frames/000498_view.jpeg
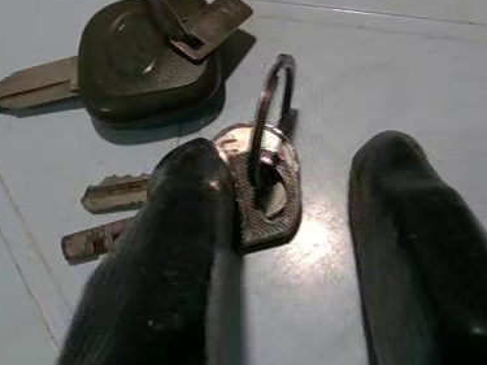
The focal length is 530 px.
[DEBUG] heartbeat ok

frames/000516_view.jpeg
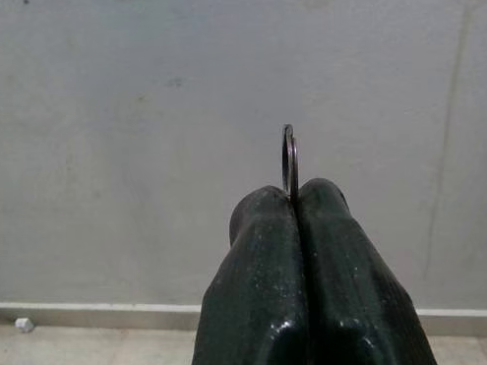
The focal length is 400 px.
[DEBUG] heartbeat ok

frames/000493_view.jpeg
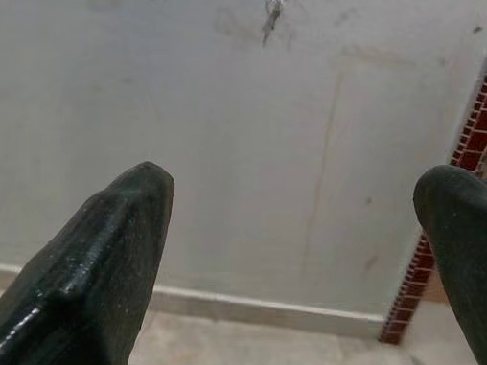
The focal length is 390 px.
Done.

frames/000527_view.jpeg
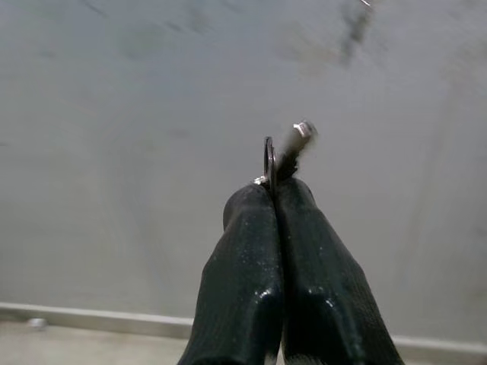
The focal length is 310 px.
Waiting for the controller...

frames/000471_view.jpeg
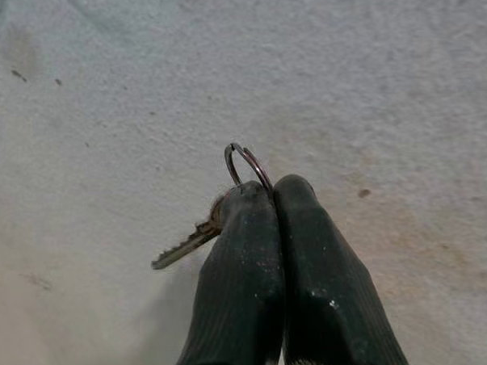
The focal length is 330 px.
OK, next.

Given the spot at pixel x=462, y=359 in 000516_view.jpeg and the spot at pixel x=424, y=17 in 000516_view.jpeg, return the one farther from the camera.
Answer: the spot at pixel x=462, y=359 in 000516_view.jpeg
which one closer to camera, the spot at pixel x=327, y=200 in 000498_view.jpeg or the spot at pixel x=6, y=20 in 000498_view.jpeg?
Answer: the spot at pixel x=327, y=200 in 000498_view.jpeg
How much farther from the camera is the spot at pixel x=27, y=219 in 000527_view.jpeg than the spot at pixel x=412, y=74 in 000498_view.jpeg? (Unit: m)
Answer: 0.651 meters
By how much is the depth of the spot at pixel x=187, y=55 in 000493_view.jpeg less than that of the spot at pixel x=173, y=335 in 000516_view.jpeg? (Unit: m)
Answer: 0.202 meters
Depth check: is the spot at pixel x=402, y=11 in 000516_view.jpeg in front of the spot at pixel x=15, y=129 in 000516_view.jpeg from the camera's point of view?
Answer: yes
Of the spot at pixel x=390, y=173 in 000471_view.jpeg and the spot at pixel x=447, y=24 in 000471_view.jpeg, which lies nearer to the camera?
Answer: the spot at pixel x=447, y=24 in 000471_view.jpeg
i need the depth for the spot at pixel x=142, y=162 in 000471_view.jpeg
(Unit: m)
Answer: 0.156 meters
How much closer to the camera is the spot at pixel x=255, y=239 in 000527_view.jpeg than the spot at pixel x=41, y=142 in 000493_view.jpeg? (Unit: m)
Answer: 0.883 meters
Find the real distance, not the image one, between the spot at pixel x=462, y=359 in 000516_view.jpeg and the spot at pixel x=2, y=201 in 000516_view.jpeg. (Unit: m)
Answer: 1.106 meters
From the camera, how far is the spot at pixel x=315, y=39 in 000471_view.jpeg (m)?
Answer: 0.098 meters
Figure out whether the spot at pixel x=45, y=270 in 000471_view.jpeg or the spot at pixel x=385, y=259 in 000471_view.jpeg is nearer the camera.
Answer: the spot at pixel x=385, y=259 in 000471_view.jpeg
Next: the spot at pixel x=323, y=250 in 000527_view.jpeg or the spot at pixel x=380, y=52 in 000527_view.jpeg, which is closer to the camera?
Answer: the spot at pixel x=323, y=250 in 000527_view.jpeg
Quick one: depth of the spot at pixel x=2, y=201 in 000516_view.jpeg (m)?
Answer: 0.882 meters
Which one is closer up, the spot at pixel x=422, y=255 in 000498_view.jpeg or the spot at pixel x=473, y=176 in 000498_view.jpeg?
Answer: the spot at pixel x=422, y=255 in 000498_view.jpeg
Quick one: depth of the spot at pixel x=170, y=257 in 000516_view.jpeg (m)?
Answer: 0.913 meters
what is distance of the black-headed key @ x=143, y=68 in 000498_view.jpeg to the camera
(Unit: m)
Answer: 0.114 meters
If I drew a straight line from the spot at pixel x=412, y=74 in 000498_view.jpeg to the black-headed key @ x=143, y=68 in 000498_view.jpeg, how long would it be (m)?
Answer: 0.062 meters
